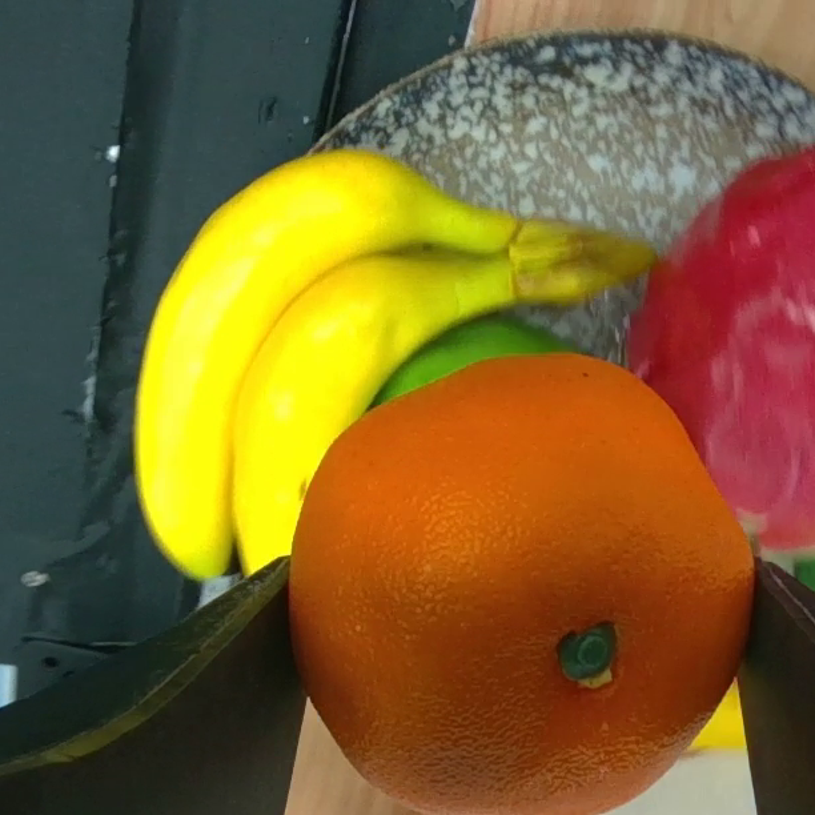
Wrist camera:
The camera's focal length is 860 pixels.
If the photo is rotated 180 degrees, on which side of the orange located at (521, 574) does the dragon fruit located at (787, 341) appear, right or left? Left
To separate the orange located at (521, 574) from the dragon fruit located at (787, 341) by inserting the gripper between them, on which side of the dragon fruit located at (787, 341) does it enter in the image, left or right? Left
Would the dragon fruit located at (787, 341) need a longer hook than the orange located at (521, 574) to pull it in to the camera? Yes
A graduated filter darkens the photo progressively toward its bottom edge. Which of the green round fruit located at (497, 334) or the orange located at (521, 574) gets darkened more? The orange
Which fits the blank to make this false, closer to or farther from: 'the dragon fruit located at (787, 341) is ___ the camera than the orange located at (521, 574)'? Closer to
